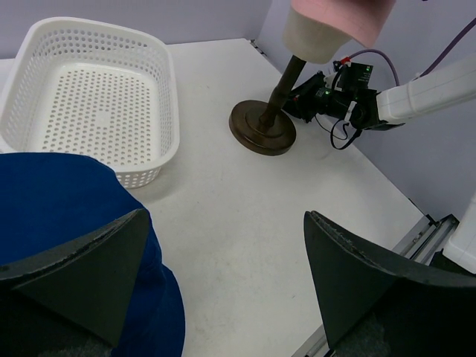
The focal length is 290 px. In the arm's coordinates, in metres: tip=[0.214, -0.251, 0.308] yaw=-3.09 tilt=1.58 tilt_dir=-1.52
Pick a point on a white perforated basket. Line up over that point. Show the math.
White perforated basket: at (172, 89)
Spot straight below the gripper: (172, 309)
Error right in the image ≈ -0.053 m
Error up in the image ≈ 0.370 m
Image right, in the arm's axes = (cos(yaw), sin(yaw)) = (cos(-3.09), sin(-3.09)) = (-0.999, -0.052)
Image up, in the arm's axes = (-sin(yaw), cos(yaw)) = (0.052, -0.999)
Move = error right × image right + error up × image up = -0.053 × (-0.999, -0.052) + 0.370 × (0.052, -0.999) = (0.072, -0.367) m
New position = tip + move = (0.214, -0.251) + (0.072, -0.367) = (0.286, -0.618) m
Distance to move = √(0.072² + (-0.367)²) = 0.374 m
Lined up before moving (within 0.02 m)? 0.374 ≥ 0.02, so no
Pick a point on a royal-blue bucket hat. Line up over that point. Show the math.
Royal-blue bucket hat: at (67, 201)
Spot straight below the gripper: (172, 309)
Error right in the image ≈ -0.092 m
Error up in the image ≈ 0.029 m
Image right, in the arm's axes = (cos(yaw), sin(yaw)) = (cos(-3.09), sin(-3.09)) = (-0.999, -0.052)
Image up, in the arm's axes = (-sin(yaw), cos(yaw)) = (0.052, -0.999)
Move = error right × image right + error up × image up = -0.092 × (-0.999, -0.052) + 0.029 × (0.052, -0.999) = (0.093, -0.024) m
New position = tip + move = (0.214, -0.251) + (0.093, -0.024) = (0.307, -0.275) m
Distance to move = √(0.093² + (-0.024)²) = 0.096 m
Lined up before moving (within 0.02 m)? 0.096 ≥ 0.02, so no
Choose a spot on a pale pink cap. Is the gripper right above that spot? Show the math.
Pale pink cap: at (338, 18)
Spot straight below the gripper: (172, 309)
Error right in the image ≈ 0.118 m
Error up in the image ≈ 0.278 m
Image right, in the arm's axes = (cos(yaw), sin(yaw)) = (cos(-3.09), sin(-3.09)) = (-0.999, -0.052)
Image up, in the arm's axes = (-sin(yaw), cos(yaw)) = (0.052, -0.999)
Move = error right × image right + error up × image up = 0.118 × (-0.999, -0.052) + 0.278 × (0.052, -0.999) = (-0.103, -0.284) m
New position = tip + move = (0.214, -0.251) + (-0.103, -0.284) = (0.111, -0.535) m
Distance to move = √((-0.103)² + (-0.284)²) = 0.302 m
Lined up (within 0.02 m)? 0.302 ≥ 0.02, so no
